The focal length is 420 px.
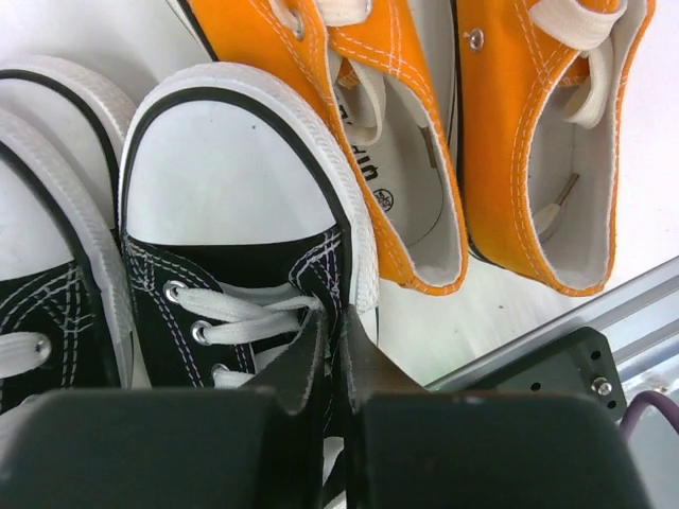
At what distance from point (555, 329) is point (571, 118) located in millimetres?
136

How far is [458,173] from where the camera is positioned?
0.588 ft

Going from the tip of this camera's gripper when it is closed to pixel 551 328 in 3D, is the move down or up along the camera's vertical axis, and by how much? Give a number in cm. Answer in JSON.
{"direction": "down", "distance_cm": 2.2}

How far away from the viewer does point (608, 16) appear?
122 millimetres

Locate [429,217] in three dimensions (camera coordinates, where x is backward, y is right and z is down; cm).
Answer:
(-18.5, 4.1, -1.7)

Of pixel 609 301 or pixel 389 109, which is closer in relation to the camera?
pixel 389 109

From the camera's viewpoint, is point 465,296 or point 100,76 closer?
point 100,76

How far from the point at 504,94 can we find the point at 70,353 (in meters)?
0.164

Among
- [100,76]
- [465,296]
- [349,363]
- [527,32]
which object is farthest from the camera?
[465,296]

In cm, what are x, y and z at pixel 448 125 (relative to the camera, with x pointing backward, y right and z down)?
(-18.7, 5.0, -5.9)

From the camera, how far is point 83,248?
13.4 centimetres

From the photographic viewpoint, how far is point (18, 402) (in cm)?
10.8

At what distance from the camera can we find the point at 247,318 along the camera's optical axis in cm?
12.7

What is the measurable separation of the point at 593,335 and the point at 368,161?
0.170m

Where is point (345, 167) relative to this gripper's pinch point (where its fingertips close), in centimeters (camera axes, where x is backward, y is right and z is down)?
(2.7, 0.4, -4.7)

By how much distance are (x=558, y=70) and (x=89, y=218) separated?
163 millimetres

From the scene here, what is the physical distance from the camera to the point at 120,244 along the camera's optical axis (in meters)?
0.143

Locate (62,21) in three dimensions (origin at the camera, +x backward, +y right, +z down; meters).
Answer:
(-0.169, -0.114, -0.097)

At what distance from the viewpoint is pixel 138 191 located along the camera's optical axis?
129 millimetres

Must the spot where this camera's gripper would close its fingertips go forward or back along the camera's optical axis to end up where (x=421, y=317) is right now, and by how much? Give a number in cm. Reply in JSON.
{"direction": "forward", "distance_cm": 8.2}

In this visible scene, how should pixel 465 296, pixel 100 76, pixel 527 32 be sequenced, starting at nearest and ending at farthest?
pixel 527 32 < pixel 100 76 < pixel 465 296

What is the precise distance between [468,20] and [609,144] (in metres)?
0.071

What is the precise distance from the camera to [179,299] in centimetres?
12.9

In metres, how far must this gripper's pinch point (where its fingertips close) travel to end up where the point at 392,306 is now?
0.084

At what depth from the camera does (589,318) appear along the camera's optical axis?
9.64 inches

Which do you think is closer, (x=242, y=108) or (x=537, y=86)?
(x=242, y=108)

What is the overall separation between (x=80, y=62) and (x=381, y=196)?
141 millimetres
